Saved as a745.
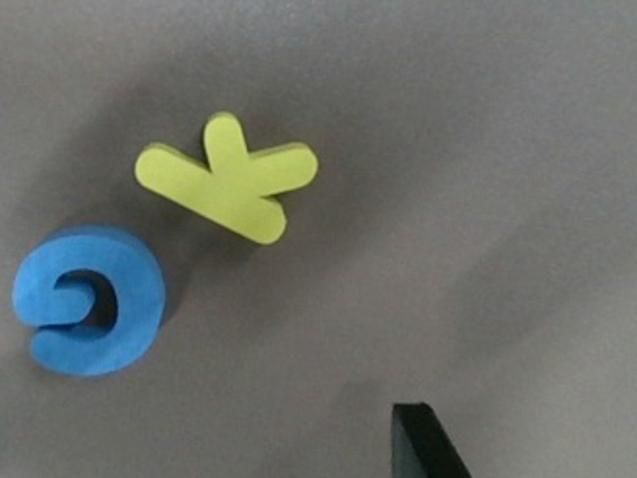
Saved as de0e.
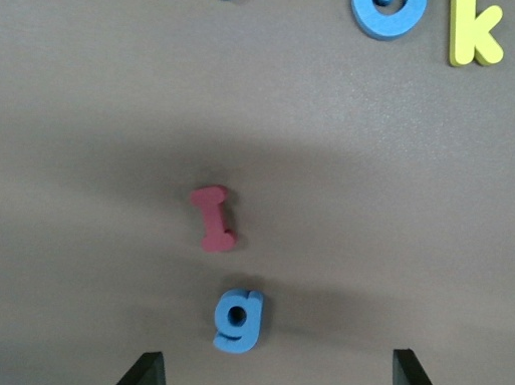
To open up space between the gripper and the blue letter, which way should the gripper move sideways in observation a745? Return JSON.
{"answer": "right"}

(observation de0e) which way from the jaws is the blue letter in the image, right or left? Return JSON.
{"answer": "right"}

